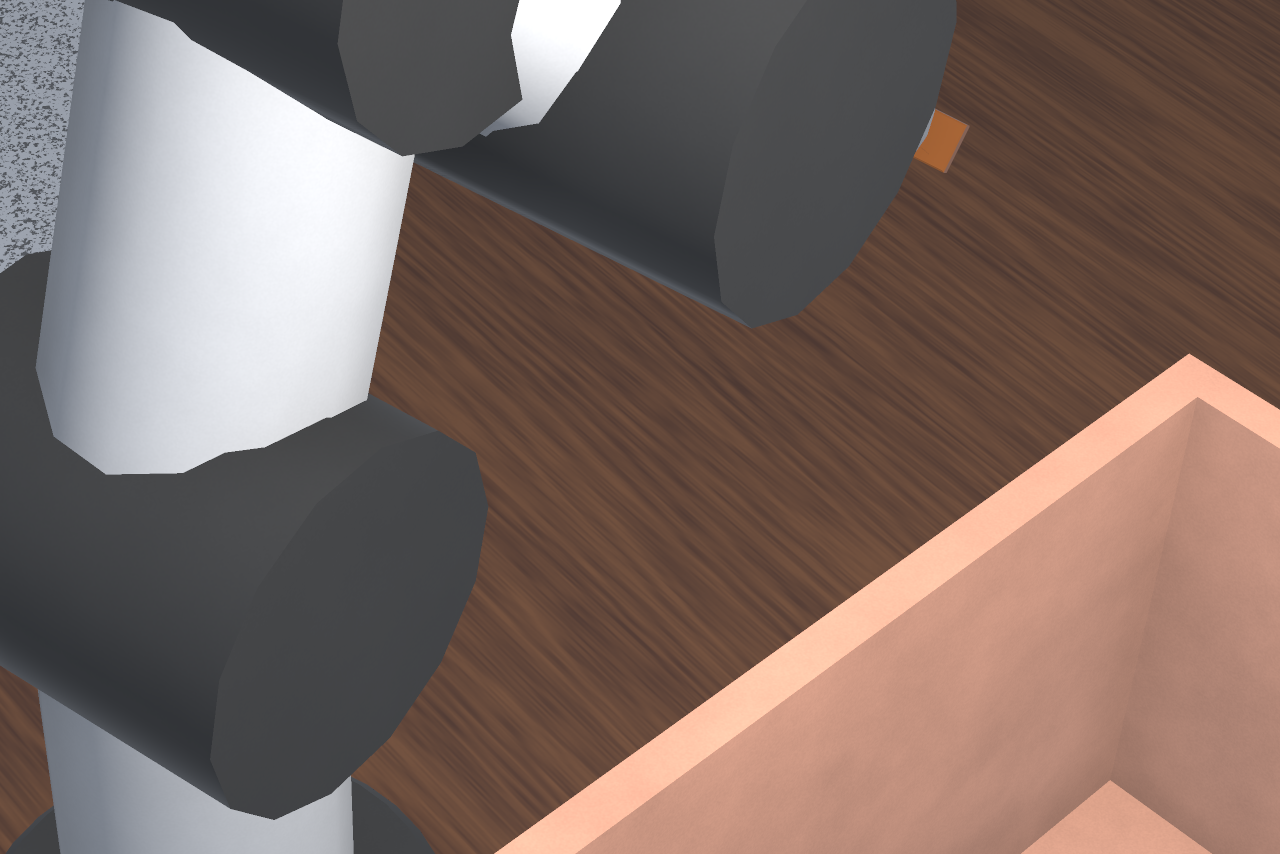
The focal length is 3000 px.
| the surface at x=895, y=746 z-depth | 82.9 centimetres |
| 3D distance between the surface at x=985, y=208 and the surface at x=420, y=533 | 49.6 centimetres |
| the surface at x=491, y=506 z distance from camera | 105.3 centimetres |
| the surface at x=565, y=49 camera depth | 68.5 centimetres |
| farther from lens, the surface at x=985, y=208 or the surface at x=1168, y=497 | the surface at x=985, y=208 |
